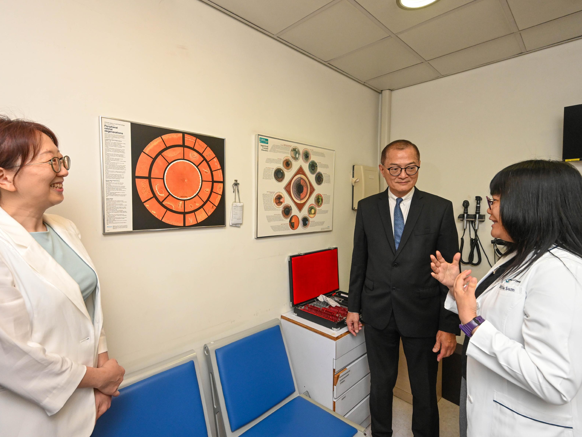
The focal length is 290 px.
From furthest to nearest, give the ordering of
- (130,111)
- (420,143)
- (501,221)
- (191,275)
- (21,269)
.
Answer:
(420,143)
(191,275)
(130,111)
(501,221)
(21,269)

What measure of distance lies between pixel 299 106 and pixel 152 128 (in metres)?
1.20

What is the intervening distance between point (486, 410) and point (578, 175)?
856mm

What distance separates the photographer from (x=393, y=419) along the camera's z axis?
7.32 feet

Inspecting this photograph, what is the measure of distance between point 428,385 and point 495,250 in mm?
1362

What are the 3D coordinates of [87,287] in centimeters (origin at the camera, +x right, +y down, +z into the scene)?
(-71, 24, 96)

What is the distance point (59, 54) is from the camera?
117 centimetres

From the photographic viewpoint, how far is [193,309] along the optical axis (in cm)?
165

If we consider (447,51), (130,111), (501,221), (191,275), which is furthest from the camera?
(447,51)

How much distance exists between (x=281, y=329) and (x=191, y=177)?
3.98 feet

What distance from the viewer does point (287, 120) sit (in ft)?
7.12

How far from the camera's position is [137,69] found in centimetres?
139

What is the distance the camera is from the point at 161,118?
1.49 meters

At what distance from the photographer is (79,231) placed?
1.24 m

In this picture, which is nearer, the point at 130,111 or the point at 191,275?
the point at 130,111

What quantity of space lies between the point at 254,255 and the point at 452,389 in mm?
1983

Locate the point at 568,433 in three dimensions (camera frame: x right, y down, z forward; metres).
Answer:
(0.84, 0.66, 0.95)

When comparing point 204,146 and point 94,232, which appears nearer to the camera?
point 94,232

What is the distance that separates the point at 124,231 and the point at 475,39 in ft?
8.67

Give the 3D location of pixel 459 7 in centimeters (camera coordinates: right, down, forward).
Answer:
(100, -126, 183)

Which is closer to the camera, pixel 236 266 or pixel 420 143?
pixel 236 266

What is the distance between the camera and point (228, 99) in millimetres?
1784

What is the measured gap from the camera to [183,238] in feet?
5.24
